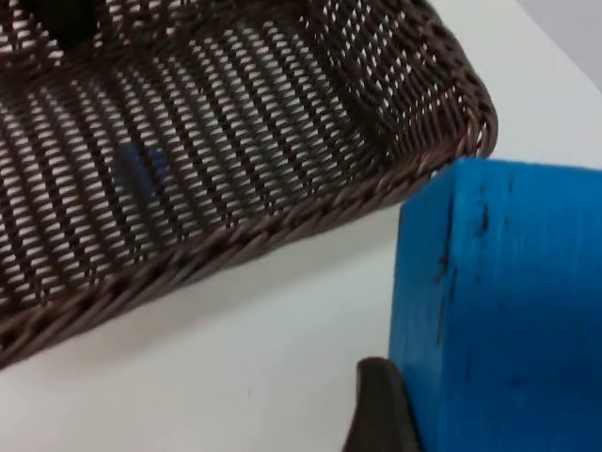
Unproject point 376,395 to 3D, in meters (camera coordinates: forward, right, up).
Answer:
(0.097, 0.013, -0.026)

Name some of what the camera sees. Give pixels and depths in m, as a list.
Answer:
- block (508, 312): 0.088 m
- basket (283, 227): 0.255 m

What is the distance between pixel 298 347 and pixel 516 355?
0.315 meters

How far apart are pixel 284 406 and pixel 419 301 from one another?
0.287m

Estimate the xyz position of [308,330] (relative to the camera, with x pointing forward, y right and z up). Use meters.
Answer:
(0.403, 0.006, -0.062)

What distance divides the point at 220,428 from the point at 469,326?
11.89 inches

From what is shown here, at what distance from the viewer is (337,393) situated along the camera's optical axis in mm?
385

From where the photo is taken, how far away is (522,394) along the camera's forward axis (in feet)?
0.288

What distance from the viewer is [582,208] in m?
0.089

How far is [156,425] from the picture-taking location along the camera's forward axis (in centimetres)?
35.6

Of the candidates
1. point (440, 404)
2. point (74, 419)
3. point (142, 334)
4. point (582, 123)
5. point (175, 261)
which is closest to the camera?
point (440, 404)

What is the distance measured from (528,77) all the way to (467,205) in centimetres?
54.8

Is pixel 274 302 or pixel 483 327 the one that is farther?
pixel 274 302

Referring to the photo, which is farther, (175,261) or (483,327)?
(175,261)

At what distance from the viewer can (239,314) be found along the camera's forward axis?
1.314 ft

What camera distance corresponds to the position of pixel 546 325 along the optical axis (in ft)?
0.289

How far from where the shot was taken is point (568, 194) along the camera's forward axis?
89 mm

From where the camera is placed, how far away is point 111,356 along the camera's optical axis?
0.372m
